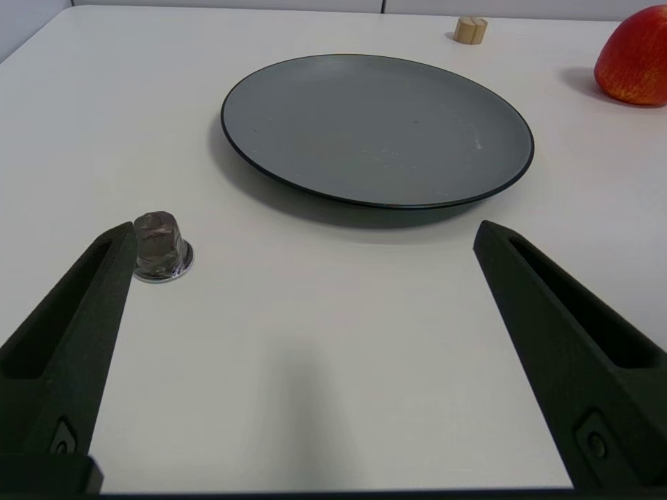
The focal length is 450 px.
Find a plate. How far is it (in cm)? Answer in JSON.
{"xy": [379, 128], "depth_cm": 34.8}
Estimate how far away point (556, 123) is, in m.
0.38
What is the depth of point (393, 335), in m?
0.22
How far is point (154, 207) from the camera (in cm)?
28.5
